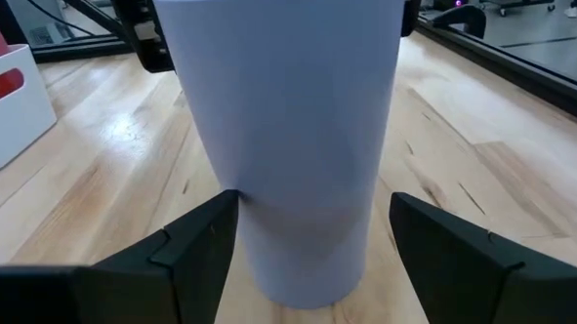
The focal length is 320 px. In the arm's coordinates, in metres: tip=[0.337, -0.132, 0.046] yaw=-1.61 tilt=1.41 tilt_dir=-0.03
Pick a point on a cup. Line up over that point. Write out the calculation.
Cup: pixel (285, 119)
Spot straight below the gripper: (317, 227)
Error right in the picture ≈ -0.007 m
Error up in the picture ≈ -0.009 m (as if seen from straight overhead; perspective puts the point's pixel above the landing spot)
Picture right, in the arm's axes = (cos(yaw), sin(yaw)) = (cos(-1.61), sin(-1.61)) = (-0.039, -0.999)
Picture up, in the arm's axes = (-sin(yaw), cos(yaw)) = (0.999, -0.039)
Move = error right × picture right + error up × picture up = -0.007 × (-0.039, -0.999) + (-0.009) × (0.999, -0.039) = (-0.009, 0.007) m
New position = tip + move = (0.337, -0.132) + (-0.009, 0.007) = (0.328, -0.125) m
Distance to move = √((-0.009)² + 0.007²) = 0.011 m
Lined up already (within 0.02 m)? 0.011 < 0.02, so yes
